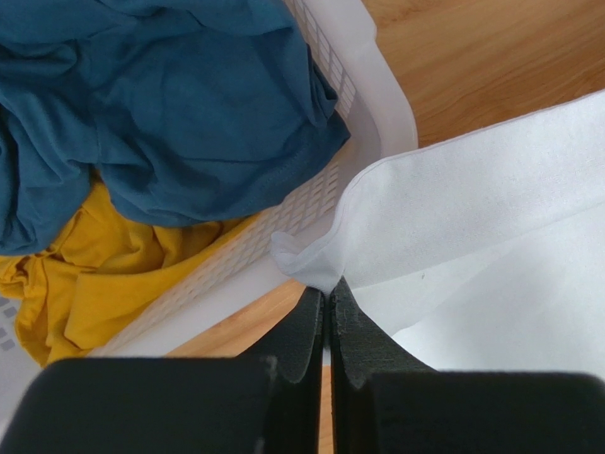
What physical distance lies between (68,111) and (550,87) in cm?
27.6

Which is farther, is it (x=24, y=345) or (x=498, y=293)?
(x=24, y=345)

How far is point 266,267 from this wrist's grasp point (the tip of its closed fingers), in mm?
45

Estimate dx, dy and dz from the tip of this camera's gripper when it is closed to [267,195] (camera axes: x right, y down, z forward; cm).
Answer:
(-3.1, -4.0, 10.8)

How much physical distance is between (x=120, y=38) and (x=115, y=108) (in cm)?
4.1

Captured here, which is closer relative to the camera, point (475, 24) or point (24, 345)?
point (475, 24)

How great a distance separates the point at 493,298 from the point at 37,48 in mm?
289

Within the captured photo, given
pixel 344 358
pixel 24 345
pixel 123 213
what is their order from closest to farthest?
pixel 344 358 < pixel 123 213 < pixel 24 345

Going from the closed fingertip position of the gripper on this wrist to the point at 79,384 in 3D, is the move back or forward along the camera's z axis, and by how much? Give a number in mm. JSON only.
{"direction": "back", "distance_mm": 115}

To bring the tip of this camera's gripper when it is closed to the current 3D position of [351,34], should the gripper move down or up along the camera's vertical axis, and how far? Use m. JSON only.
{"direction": "up", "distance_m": 0.095}

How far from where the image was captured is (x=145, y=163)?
0.256 m

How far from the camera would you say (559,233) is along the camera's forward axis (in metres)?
0.213

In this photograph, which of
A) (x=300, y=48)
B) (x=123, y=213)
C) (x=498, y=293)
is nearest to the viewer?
(x=300, y=48)

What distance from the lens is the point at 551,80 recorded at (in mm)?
227

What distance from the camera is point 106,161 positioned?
0.245m

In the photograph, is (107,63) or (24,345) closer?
(107,63)

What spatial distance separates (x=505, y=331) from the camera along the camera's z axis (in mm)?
236

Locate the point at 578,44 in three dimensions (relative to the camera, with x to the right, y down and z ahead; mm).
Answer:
(156, -103, 220)

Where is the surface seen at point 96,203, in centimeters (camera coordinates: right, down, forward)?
(-13.4, -1.5, 27.6)

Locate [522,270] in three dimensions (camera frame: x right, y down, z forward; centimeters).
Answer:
(12.5, 2.5, 22.3)

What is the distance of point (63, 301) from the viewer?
0.964 feet

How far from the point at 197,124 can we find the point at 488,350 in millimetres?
227

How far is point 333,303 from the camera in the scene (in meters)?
0.111

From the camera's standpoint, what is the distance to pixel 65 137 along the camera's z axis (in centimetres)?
23.7

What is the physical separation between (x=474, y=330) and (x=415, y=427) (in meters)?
0.235

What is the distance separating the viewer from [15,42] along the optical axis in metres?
0.219
